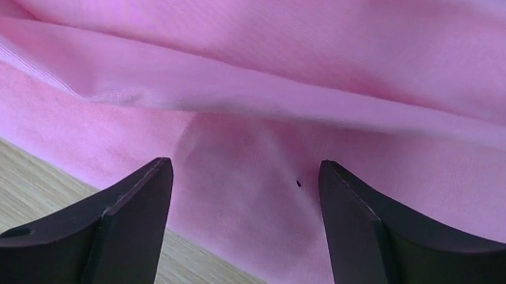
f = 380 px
How far is the pink fabric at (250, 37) in front of your fingers, counting only the gripper's forward direction? No need to be exact.
=> About 45 mm
